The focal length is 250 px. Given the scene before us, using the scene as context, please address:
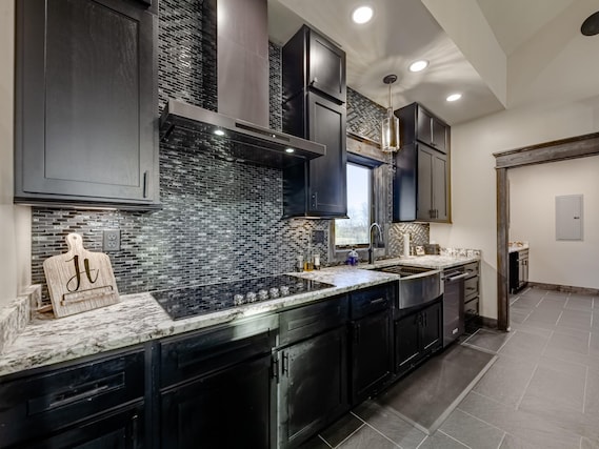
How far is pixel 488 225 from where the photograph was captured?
340cm

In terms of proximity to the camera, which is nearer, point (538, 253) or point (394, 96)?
point (394, 96)

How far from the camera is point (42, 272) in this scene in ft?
4.14

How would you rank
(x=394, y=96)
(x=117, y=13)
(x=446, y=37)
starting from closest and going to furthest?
(x=117, y=13)
(x=446, y=37)
(x=394, y=96)

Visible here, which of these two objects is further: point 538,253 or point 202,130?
point 538,253

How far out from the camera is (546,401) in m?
1.93

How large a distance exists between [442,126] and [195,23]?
3344 millimetres

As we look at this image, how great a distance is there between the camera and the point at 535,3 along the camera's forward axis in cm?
269

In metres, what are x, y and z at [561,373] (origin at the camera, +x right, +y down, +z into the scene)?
(2.41, 1.37, 2.28)

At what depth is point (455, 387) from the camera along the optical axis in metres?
2.11

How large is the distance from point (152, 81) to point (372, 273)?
6.56 ft

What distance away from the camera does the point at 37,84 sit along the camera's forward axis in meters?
1.02

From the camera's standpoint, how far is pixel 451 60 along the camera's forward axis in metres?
2.34

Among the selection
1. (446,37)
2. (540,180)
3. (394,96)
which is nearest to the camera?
(446,37)

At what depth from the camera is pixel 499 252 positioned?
129 inches

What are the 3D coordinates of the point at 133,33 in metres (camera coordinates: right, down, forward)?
(-0.82, -0.94, 1.26)

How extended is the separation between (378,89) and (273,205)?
76.0 inches

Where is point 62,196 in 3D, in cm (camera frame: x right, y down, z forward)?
(-98, -12, 107)

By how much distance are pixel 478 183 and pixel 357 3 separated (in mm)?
2892

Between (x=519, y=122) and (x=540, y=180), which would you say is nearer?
(x=519, y=122)

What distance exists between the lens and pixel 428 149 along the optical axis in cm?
331

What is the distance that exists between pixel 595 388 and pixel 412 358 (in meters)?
1.46

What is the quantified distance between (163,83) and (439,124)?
3461 millimetres
